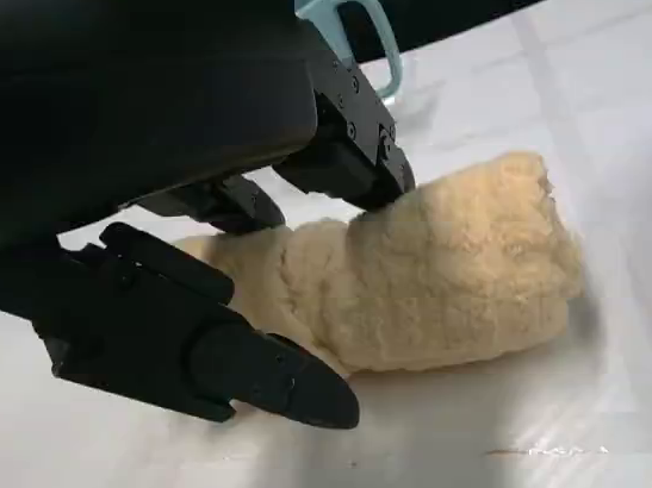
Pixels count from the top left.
Query: Let me check the distance from the spot at (x=592, y=480) to the spot at (x=615, y=75). [cm] Number only.
Result: 23.3
Query: is the towel at (x=438, y=273) more distant from the lens than the spot at (x=644, y=139)
Answer yes or no.
Result: No.
Query: Estimate how far from the lens the spot at (x=535, y=206) is. [cm] Number only.
Result: 13.6
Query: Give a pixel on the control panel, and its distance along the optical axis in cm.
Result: Not in frame.
